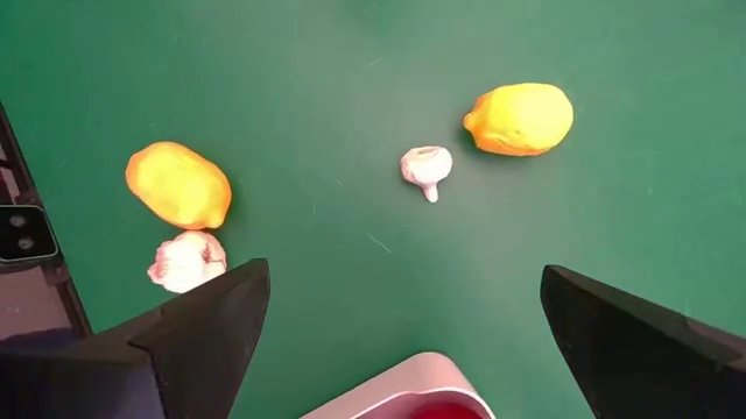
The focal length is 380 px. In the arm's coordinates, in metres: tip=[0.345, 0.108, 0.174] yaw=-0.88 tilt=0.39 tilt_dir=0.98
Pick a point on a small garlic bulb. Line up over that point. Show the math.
Small garlic bulb: pixel (426, 169)
Going straight down, the gripper lands at: (415, 240)
Gap right in the picture ≈ 0.008 m
Gap up in the picture ≈ 0.050 m
Picture right, in the arm's axes = (cos(yaw), sin(yaw)) = (cos(-0.88), sin(-0.88)) = (0.637, -0.771)
Picture up, in the arm's axes = (-sin(yaw), cos(yaw)) = (0.771, 0.637)
Move = gap right × picture right + gap up × picture up = 0.008 × (0.637, -0.771) + 0.050 × (0.771, 0.637) = (0.044, 0.026) m
Goal = tip + move = (0.345, 0.108) + (0.044, 0.026) = (0.389, 0.134) m
Distance to move = √(0.044² + 0.026²) = 0.051 m
Lined up before moving (within 0.02 m)? 0.051 ≥ 0.02, so no
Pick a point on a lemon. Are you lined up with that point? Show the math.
Lemon: pixel (526, 116)
Going straight down, the gripper lands at: (415, 240)
Gap right in the picture ≈ 0.070 m
Gap up in the picture ≈ 0.081 m
Picture right, in the arm's axes = (cos(yaw), sin(yaw)) = (cos(-0.88), sin(-0.88)) = (0.637, -0.771)
Picture up, in the arm's axes = (-sin(yaw), cos(yaw)) = (0.771, 0.637)
Move = gap right × picture right + gap up × picture up = 0.070 × (0.637, -0.771) + 0.081 × (0.771, 0.637) = (0.107, -0.002) m
Goal = tip + move = (0.345, 0.108) + (0.107, -0.002) = (0.452, 0.106) m
Distance to move = √(0.107² + (-0.002)²) = 0.107 m
Lined up (within 0.02 m)? 0.107 ≥ 0.02, so no
